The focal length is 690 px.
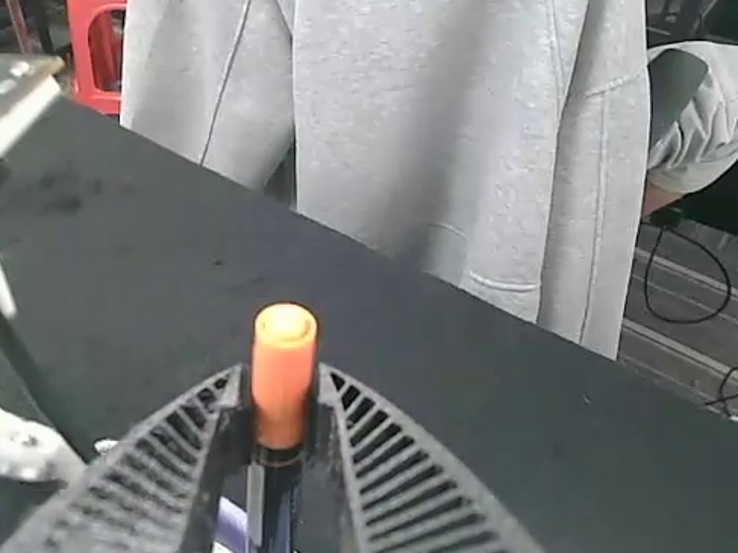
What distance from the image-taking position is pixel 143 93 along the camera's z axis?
69.1cm

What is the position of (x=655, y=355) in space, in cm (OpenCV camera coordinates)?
(54.2, 14.9, 136.4)

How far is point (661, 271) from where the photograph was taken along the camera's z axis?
59.19 inches

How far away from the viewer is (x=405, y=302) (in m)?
0.477

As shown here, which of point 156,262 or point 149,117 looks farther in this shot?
point 149,117

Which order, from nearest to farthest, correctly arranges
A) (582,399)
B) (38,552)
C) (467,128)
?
1. (38,552)
2. (582,399)
3. (467,128)

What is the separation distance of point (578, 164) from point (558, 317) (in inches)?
6.19

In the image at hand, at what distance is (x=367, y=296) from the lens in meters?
0.479

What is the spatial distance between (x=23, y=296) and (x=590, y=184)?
1.536 ft

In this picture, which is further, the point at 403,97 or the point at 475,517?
the point at 403,97

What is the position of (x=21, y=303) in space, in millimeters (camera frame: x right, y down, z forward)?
(-243, 19, 468)

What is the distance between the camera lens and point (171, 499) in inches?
3.64

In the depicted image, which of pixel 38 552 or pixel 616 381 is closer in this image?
pixel 38 552

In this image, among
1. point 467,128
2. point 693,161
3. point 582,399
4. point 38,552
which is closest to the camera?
point 38,552

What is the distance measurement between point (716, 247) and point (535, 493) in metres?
1.344

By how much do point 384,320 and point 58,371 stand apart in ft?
0.707

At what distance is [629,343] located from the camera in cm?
138.0

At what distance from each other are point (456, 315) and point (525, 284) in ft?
0.611

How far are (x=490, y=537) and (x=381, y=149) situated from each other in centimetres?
58.2

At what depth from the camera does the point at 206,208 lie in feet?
1.745

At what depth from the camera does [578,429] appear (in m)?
0.423

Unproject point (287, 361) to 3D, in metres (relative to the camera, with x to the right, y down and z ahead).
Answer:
(-0.014, 0.015, 0.120)

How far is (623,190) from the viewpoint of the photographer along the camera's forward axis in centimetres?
62.8
